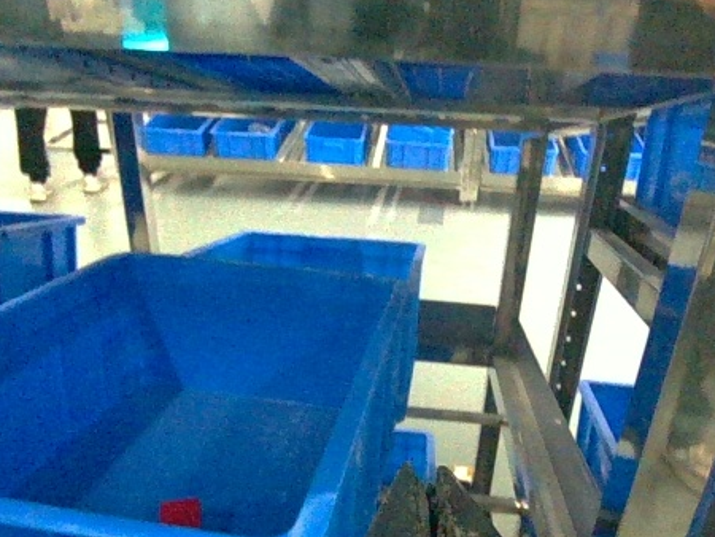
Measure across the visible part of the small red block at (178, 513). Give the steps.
Actual size ≈ 3.2 cm
Opposite edges: (159, 513), (200, 513)
Size in the image = 200 - 159 = 41 px
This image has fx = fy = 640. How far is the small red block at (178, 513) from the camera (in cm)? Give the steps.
Depth = focal length · actual size / size in the image = 640 · 3.2 / 41 = 50.0 cm
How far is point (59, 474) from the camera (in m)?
0.592
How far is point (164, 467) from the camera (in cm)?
61.5
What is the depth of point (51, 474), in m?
0.590
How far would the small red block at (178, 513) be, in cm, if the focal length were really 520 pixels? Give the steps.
Depth = focal length · actual size / size in the image = 520 · 3.2 / 41 = 40.6 cm
